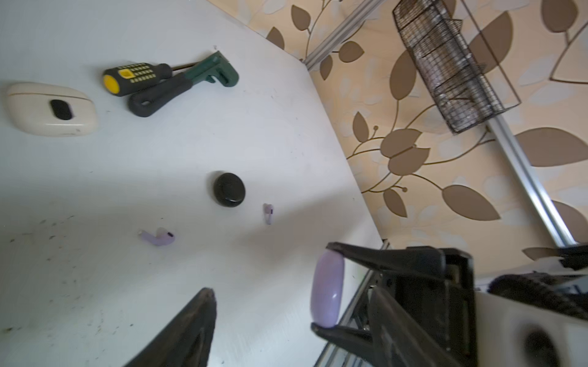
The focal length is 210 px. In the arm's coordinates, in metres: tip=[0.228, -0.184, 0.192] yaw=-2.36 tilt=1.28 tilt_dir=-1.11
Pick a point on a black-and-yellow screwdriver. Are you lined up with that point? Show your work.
Black-and-yellow screwdriver: at (125, 79)
Spot straight below the gripper: (150, 331)
Error right in the picture ≈ -0.124 m
Error up in the picture ≈ 0.213 m
Picture right, in the arm's axes = (cos(yaw), sin(yaw)) = (cos(-2.36), sin(-2.36)) = (-0.710, -0.704)
Picture up, in the arm's axes = (-sin(yaw), cos(yaw)) = (0.704, -0.710)
Move = error right × picture right + error up × picture up = -0.124 × (-0.710, -0.704) + 0.213 × (0.704, -0.710) = (0.238, -0.064) m
Goal = tip + move = (0.228, -0.184) + (0.238, -0.064) = (0.466, -0.248) m
Length of the move = √(0.238² + (-0.064)²) = 0.246 m
Lined up (within 0.02 m)? 0.246 ≥ 0.02, so no
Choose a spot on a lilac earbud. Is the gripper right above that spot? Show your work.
Lilac earbud: at (164, 239)
Spot straight below the gripper: (150, 331)
Error right in the picture ≈ -0.019 m, ignoring height (the point only appears right of the landing spot because of the viewpoint)
Error up in the picture ≈ 0.078 m
Picture right, in the arm's axes = (cos(yaw), sin(yaw)) = (cos(-2.36), sin(-2.36)) = (-0.710, -0.704)
Picture up, in the arm's axes = (-sin(yaw), cos(yaw)) = (0.704, -0.710)
Move = error right × picture right + error up × picture up = -0.019 × (-0.710, -0.704) + 0.078 × (0.704, -0.710) = (0.068, -0.042) m
Goal = tip + move = (0.228, -0.184) + (0.068, -0.042) = (0.296, -0.226) m
Length of the move = √(0.068² + (-0.042)²) = 0.080 m
Lined up (within 0.02 m)? 0.080 ≥ 0.02, so no
